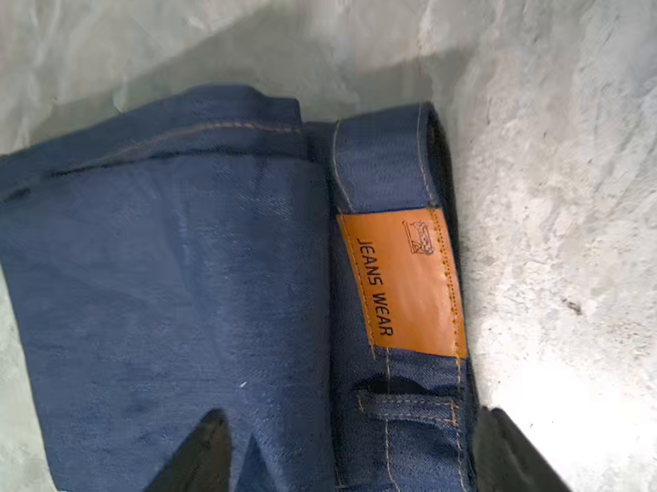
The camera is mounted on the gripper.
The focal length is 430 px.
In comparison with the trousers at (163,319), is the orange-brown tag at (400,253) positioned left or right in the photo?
Right.
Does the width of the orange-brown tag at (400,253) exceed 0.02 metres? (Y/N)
Y.
